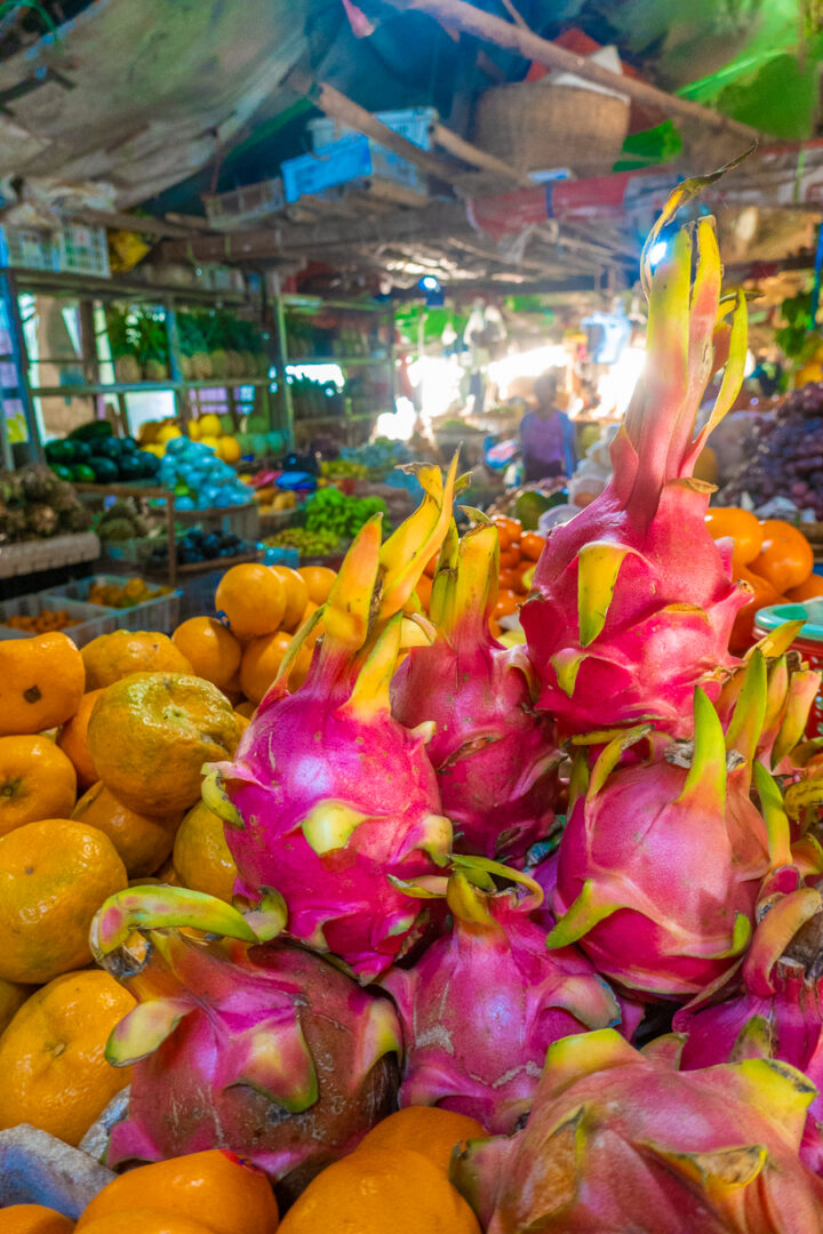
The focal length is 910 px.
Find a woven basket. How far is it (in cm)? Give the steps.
Location: (552, 127)
Edges: (474, 120), (625, 134)
Apparent size = sqrt((625 - 474)^2 + (134 - 120)^2) = 152 px
Actual size: about 47.9 cm
Distance = focal length * actual size / apparent size = 910 * 47.9 / 152 = 286.8 cm
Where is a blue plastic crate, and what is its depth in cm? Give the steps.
Location: (326, 168)
Edges: (282, 185), (369, 151)
Apparent size = sqrt((369 - 282)^2 + (185 - 151)^2) = 93 px
Actual size: about 34.6 cm
Distance = focal length * actual size / apparent size = 910 * 34.6 / 93 = 338.6 cm
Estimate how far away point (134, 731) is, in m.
1.096
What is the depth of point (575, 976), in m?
0.856
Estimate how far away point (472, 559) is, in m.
0.915
